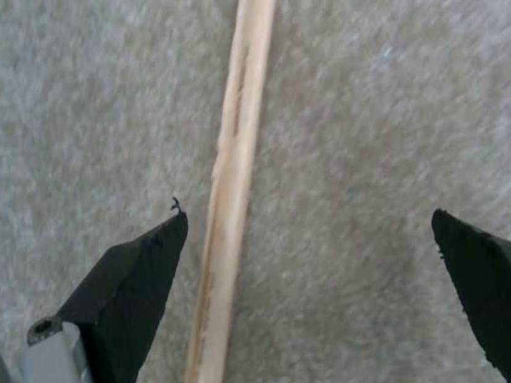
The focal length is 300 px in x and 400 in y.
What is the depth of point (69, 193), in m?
0.16
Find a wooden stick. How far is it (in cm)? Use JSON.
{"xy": [231, 175], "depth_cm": 13.6}
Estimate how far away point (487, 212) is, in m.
0.14
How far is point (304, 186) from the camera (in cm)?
14.7
